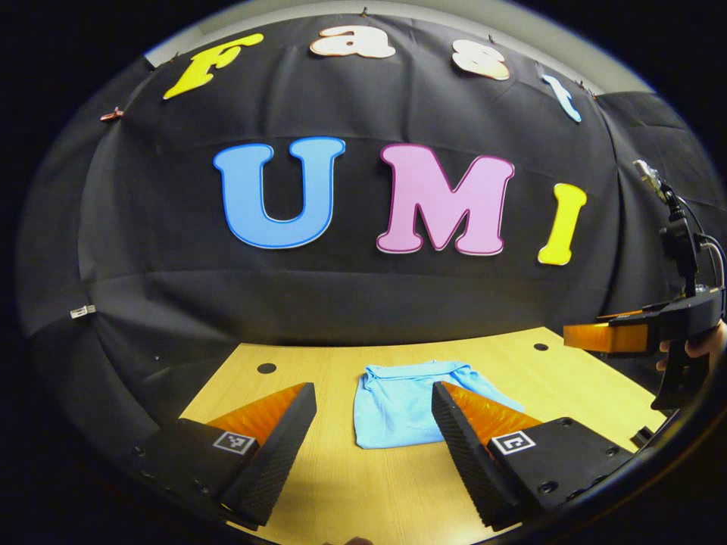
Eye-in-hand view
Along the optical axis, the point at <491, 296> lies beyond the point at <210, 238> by 113 mm.
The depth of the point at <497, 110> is 424 mm.
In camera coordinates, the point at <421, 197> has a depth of 521 mm.
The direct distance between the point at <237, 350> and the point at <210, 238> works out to 376 mm.
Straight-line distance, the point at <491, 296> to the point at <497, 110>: 599 mm.
